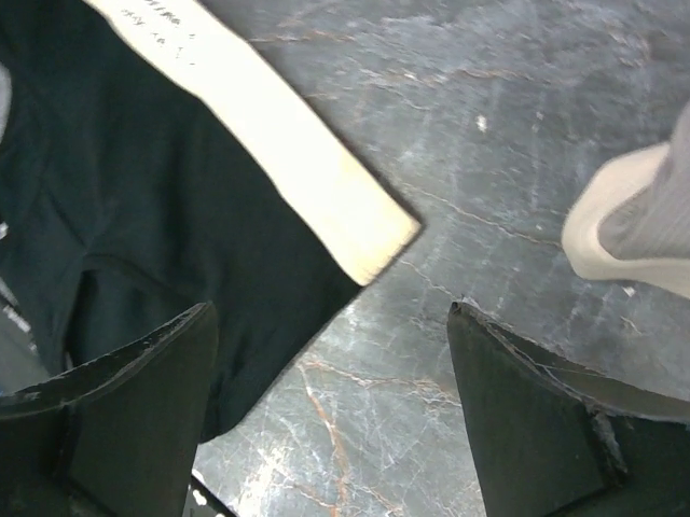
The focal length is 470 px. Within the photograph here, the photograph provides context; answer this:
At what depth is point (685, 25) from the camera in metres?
0.150

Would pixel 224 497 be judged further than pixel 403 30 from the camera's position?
Yes

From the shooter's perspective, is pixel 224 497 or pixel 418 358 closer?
pixel 418 358

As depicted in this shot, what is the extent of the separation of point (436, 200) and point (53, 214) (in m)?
0.233

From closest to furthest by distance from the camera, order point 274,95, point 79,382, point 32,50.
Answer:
1. point 79,382
2. point 274,95
3. point 32,50

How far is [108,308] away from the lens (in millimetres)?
259

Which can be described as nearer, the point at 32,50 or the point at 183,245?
the point at 183,245

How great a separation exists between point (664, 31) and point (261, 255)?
17.2 cm

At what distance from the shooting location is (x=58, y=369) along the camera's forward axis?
28.3 centimetres

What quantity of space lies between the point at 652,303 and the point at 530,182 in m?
0.058

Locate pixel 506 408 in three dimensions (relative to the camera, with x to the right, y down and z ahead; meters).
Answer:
(0.034, 0.031, 0.097)

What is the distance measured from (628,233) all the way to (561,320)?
65 millimetres

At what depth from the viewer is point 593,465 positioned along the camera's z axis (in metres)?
0.065

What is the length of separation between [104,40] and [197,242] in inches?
4.77

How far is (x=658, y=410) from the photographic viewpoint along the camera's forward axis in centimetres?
6.5

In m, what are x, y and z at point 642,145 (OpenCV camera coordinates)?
(0.100, -0.038, 0.157)

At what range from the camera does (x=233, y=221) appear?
219 mm

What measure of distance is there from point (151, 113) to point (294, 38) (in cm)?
8.5

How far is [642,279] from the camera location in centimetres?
12.5

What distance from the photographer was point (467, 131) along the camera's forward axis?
0.181 metres

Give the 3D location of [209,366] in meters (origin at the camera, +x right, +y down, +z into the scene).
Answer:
(-0.039, 0.032, 0.135)

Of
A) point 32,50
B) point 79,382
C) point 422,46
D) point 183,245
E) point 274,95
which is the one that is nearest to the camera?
point 79,382

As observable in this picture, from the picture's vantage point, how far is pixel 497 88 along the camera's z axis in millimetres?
175
